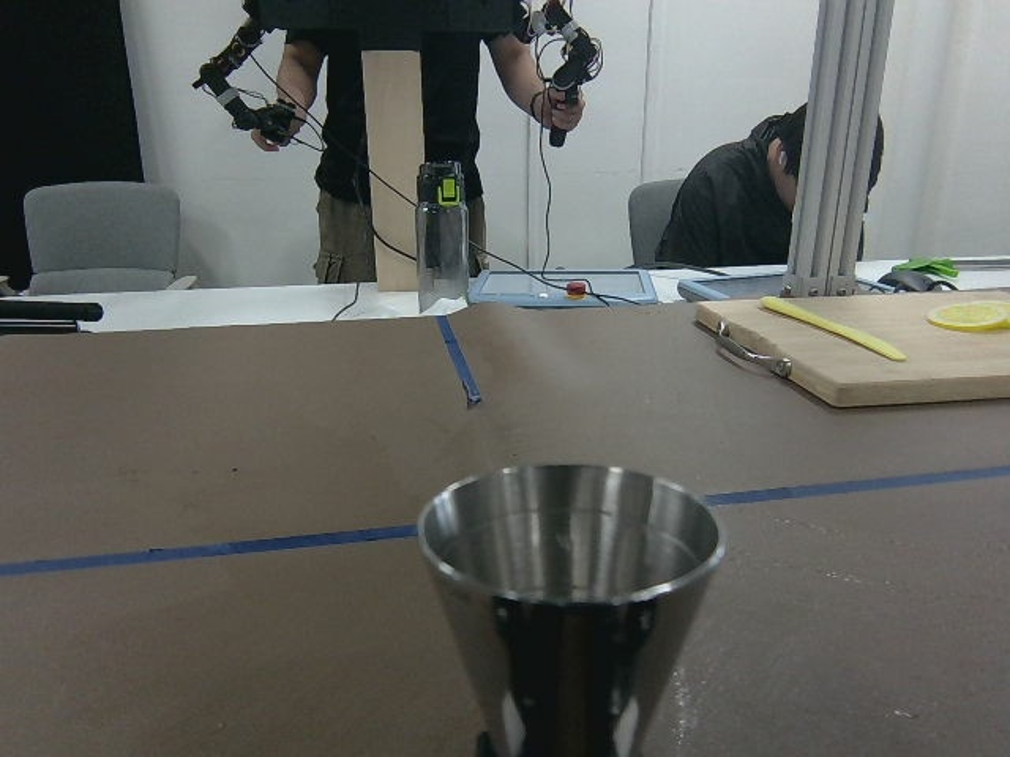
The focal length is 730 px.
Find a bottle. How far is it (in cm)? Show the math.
Pixel: (444, 224)
Edge pixels: (439, 163), (444, 299)
Size in the image = √((444 − 439)² + (299 − 163)²) = 136 px
Physical size ≈ 17.2 cm
Distance = focal length × physical size ÷ size in the image = 730 × 17.2 ÷ 136 = 92.3 cm
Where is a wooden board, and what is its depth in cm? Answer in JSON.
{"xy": [952, 366], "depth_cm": 50.9}
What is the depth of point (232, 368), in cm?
57.1
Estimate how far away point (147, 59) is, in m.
2.249
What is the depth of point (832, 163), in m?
0.712
